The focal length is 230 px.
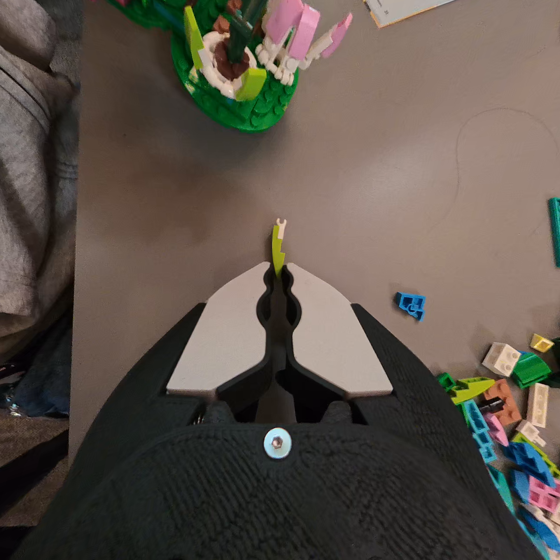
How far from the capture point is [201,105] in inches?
4.61

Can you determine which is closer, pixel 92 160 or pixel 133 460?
pixel 133 460

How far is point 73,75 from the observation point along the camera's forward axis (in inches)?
8.76

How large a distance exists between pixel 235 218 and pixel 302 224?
4.4 cm

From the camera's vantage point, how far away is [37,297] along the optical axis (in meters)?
0.184

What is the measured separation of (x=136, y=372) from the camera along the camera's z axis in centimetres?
6.8

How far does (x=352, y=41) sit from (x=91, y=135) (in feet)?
0.642

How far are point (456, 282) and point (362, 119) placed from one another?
0.128 m

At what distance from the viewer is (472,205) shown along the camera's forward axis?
160 mm

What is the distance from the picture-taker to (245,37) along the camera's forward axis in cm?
9.4

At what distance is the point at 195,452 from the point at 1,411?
128.5cm

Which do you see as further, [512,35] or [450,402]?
[512,35]

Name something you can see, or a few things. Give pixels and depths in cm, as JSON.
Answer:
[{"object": "small white clip", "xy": [281, 225], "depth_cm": 14.8}, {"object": "booklet", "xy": [403, 12], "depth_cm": 17.7}, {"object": "grey table", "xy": [363, 181], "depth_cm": 15.9}]

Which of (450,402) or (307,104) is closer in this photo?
(450,402)

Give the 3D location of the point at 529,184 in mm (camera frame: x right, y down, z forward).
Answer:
(174, -67, 163)

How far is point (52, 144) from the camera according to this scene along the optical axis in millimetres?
207

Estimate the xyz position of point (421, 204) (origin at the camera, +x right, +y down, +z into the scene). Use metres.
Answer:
(0.096, -0.051, 0.159)

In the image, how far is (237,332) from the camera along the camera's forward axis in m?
0.082
